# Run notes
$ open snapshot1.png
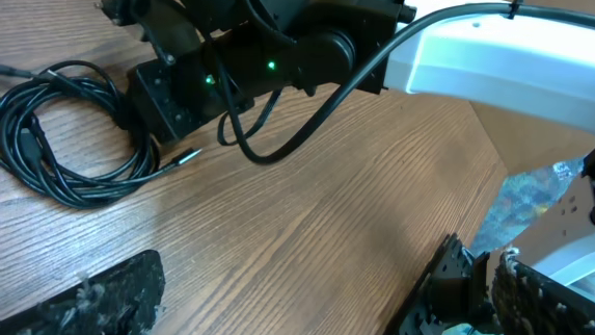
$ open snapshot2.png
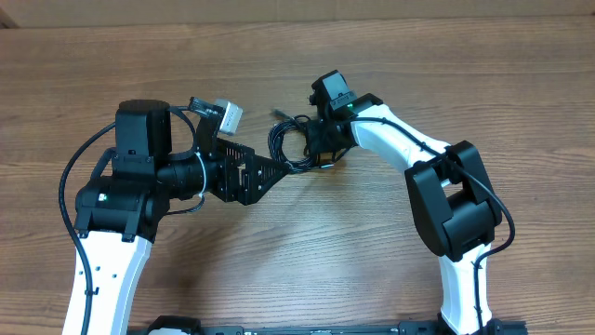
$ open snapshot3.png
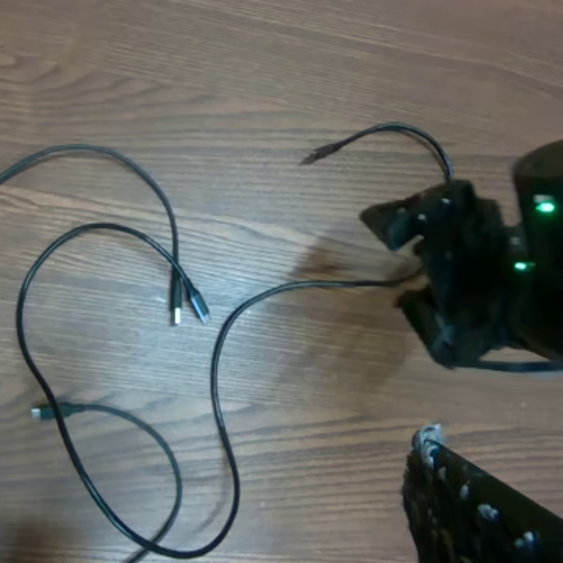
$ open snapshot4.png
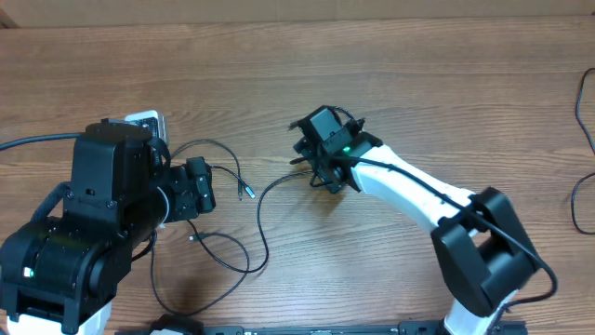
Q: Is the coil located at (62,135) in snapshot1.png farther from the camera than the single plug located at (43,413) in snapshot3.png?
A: No.
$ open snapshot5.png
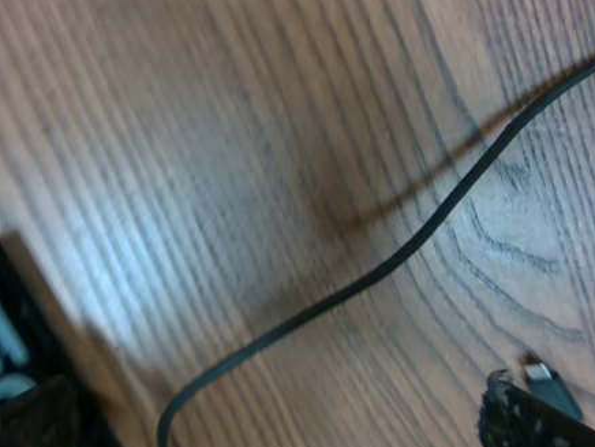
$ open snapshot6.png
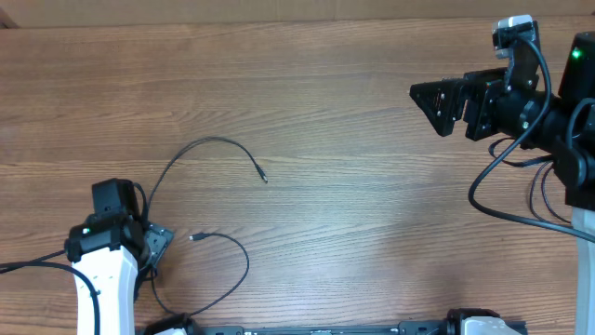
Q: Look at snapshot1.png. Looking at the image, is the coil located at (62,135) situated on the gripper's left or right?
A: Left.
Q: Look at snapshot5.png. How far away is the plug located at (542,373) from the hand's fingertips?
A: Approximately 5.0 inches.
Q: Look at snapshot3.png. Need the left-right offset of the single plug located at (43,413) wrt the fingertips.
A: Left: 5.1 inches.
